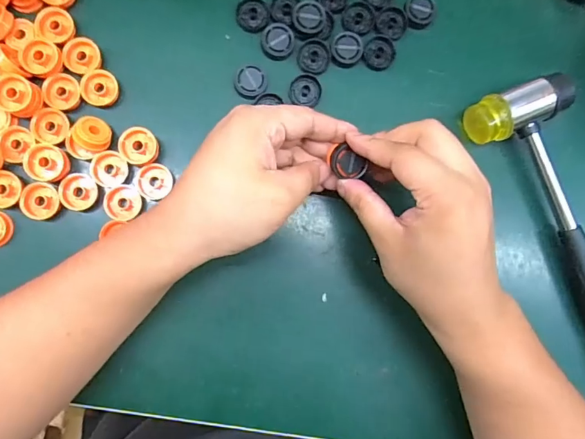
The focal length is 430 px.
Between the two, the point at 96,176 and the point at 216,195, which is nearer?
the point at 216,195

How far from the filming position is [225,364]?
0.319 metres

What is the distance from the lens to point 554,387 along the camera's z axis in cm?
27.1

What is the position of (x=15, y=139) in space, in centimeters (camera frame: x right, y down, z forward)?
(-19.5, -5.6, 30.0)

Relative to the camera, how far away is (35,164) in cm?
29.3

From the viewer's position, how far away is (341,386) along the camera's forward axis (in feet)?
1.062

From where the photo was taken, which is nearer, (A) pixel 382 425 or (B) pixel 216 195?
(B) pixel 216 195

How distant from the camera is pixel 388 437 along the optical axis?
0.320 metres

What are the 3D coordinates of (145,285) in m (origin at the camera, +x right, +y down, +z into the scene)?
(-0.082, 0.037, 0.237)

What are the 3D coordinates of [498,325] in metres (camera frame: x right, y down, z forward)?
(0.124, 0.063, 0.256)

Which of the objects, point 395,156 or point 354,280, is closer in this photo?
point 395,156

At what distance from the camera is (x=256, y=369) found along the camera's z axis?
32.2 centimetres

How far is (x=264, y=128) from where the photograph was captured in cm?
24.7

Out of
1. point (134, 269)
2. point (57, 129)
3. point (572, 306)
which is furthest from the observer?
point (572, 306)

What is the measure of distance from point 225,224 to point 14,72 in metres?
0.191

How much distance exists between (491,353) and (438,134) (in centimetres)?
13.5

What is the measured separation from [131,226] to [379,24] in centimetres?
24.5

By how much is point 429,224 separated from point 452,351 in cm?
9.0

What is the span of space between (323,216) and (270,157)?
9.4 cm

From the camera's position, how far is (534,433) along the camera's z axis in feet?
0.869

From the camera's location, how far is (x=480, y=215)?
0.240 m

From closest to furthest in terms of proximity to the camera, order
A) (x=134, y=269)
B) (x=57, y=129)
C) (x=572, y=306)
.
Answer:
1. (x=134, y=269)
2. (x=57, y=129)
3. (x=572, y=306)

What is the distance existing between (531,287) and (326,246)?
0.172m
